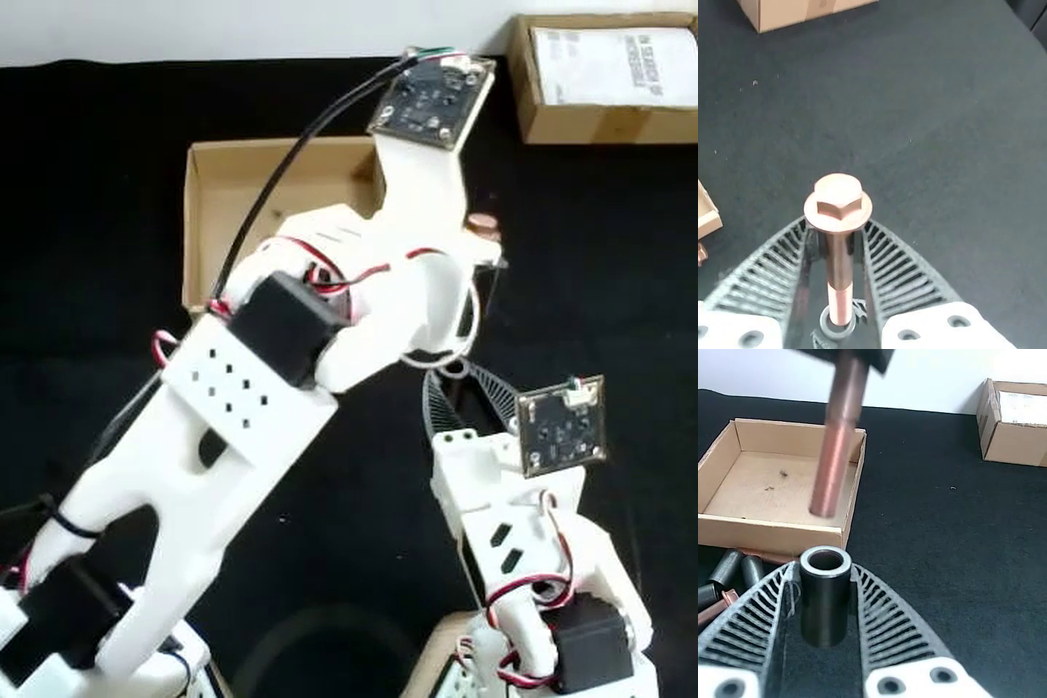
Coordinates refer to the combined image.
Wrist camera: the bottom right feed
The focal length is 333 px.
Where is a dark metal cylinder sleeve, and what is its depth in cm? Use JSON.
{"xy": [823, 603], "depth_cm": 12.0}
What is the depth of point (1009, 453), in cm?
38.7
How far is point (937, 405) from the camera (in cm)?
48.1
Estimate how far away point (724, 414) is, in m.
0.519
